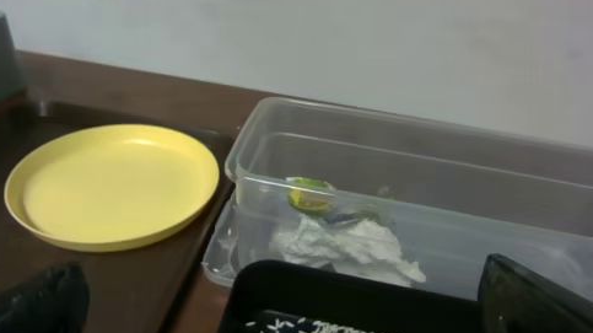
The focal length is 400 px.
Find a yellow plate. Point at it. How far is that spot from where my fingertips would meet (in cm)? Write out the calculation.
Where the fingertips would meet: at (274, 293), depth ≈ 9.5 cm
Yellow plate: at (111, 187), depth ≈ 37.9 cm
Forward = object depth - fingertip depth = 37.9 - 9.5 = 28.4 cm
Right of the fingertips ≈ -15.6 cm
Down from the fingertips ≈ 0.4 cm
Straight-line distance = sqrt(forward^2 + right^2 + down^2) = sqrt(28.4^2 + (-15.6)^2 + 0.4^2) = 32.4 cm
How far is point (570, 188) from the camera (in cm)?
33.8
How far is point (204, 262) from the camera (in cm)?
30.4
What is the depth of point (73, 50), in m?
0.661
